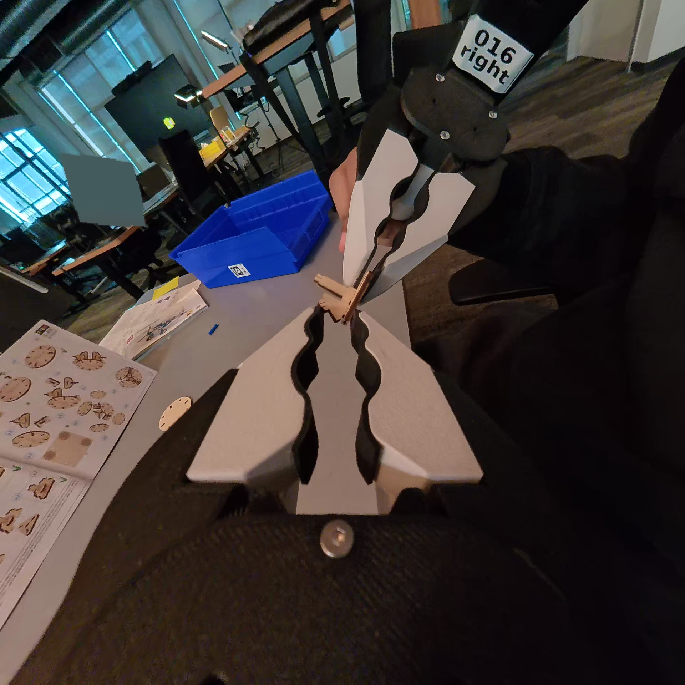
| the spot at pixel (x=565, y=298) camera depth (centimeters) | 36 |
| viewer distance to the spot at pixel (x=172, y=24) (centimeters) | 497 |
| the spot at pixel (x=589, y=95) camera depth (centimeters) | 206 |
| depth to the spot at pixel (x=671, y=401) (centimeters) | 13 |
